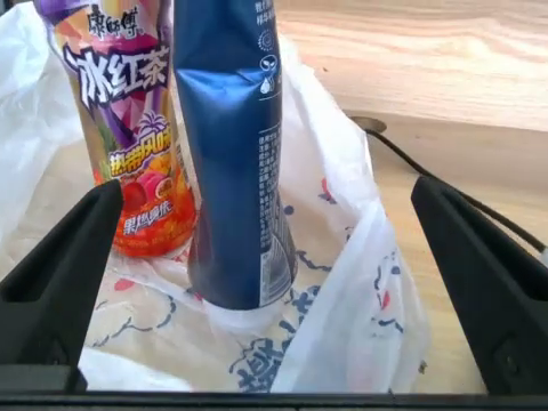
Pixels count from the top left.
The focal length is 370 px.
what is distance between the spot at <54, 75> and the spot at <264, 89>
In millimeters, please. Digits only.
206
what is distance between the spot at <279, 267> and the spot at <170, 328>
In millimeters, please. Digits only.
77
what is distance between the spot at <35, 277> and the spot at <144, 74>
In millimeters, please. Digits only.
124
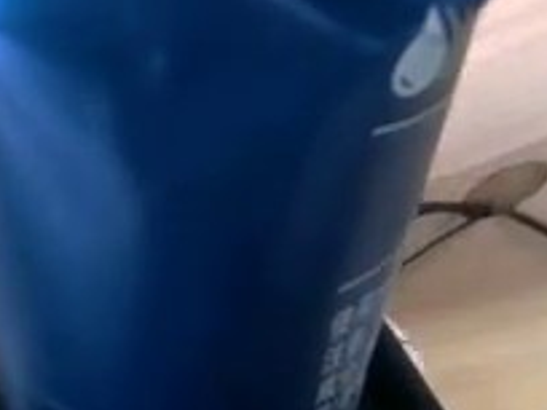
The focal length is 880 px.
what is distance between the spot at <186, 371> and the spot at <457, 146>
In millimeters, please. Digits only.
489
what is distance between the spot at <465, 146> and the spot at <438, 245>
In millimeters, please. Digits only.
67
what is distance between the spot at <521, 79> and the spot at <537, 202>
In millimeters, please. Digits only.
67
